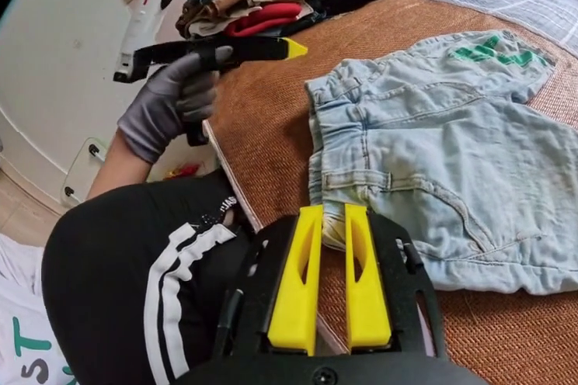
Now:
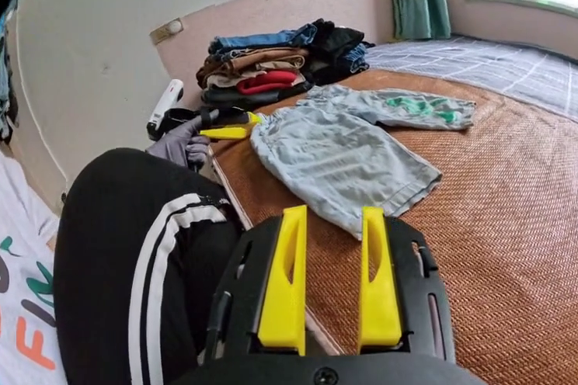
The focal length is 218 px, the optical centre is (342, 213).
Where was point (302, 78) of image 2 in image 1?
[309, 9]
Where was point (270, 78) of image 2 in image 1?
[268, 13]
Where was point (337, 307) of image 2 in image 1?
hidden
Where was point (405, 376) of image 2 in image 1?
on the gripper
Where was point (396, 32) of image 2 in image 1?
out of view
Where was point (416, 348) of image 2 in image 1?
on the gripper
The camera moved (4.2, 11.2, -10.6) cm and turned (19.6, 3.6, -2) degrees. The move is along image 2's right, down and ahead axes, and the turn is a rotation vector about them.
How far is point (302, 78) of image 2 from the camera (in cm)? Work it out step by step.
In image 1: (309, 9)
Lens distortion: too large to triangulate
Depth: about 81.1 cm
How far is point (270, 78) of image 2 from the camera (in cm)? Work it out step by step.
In image 1: (268, 13)
Lens distortion: too large to triangulate
Depth: about 71.6 cm
